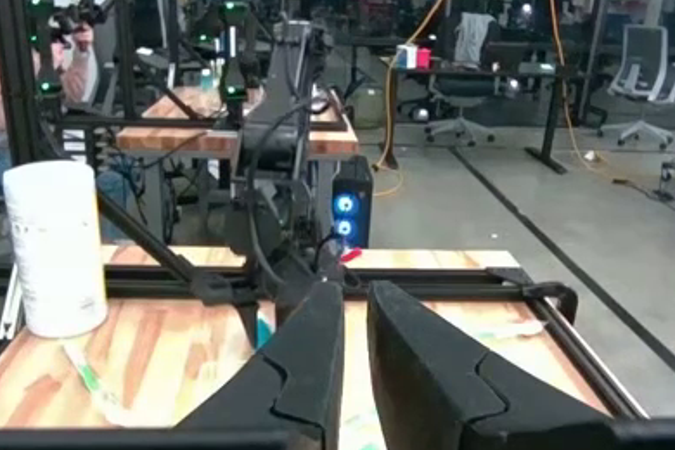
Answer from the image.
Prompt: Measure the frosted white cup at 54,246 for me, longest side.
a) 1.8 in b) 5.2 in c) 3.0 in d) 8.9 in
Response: d

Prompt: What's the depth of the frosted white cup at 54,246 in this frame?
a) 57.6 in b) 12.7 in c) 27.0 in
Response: c

